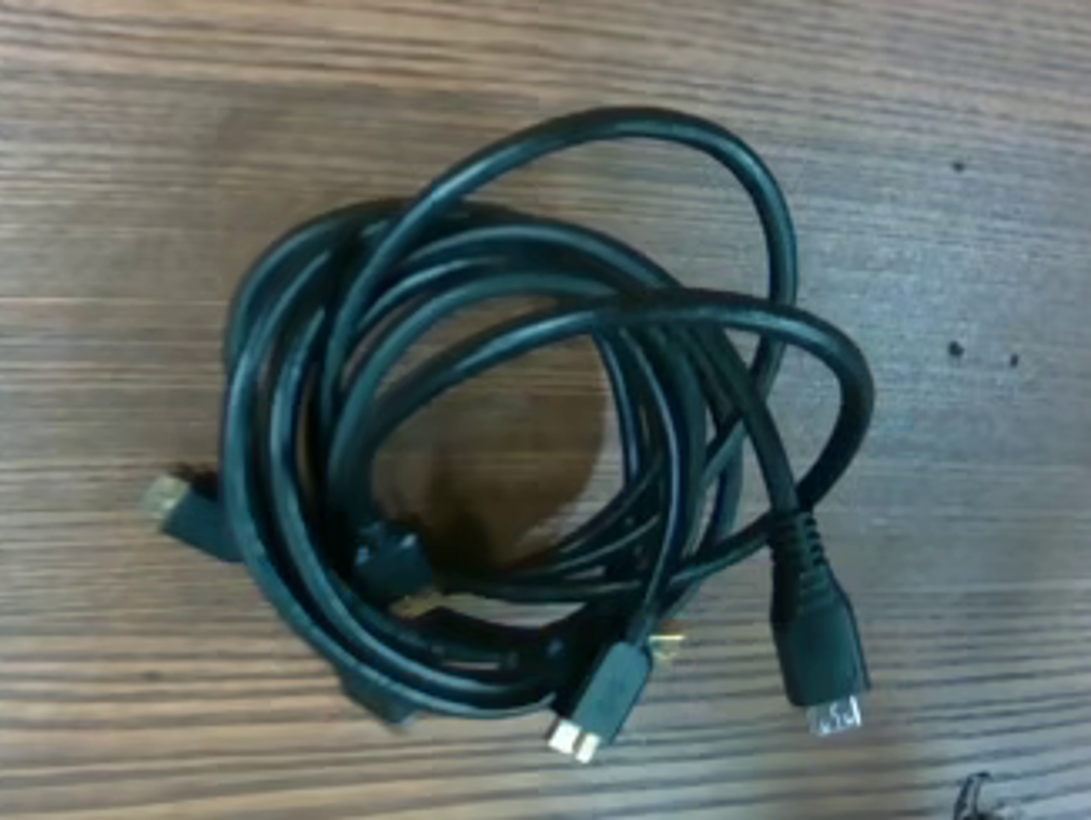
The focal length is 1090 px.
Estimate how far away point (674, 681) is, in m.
0.29
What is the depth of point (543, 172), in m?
0.24
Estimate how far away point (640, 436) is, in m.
0.25
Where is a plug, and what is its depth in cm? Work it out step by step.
Position in the image: (814, 617)
Edge pixels: (786, 520), (839, 731)
Size in the image = sqrt((839 - 786)^2 + (731 - 520)^2) = 218 px
Physical size ≈ 4.3 cm
Distance = focal length * physical size / size in the image = 1090 * 4.3 / 218 = 21.5 cm
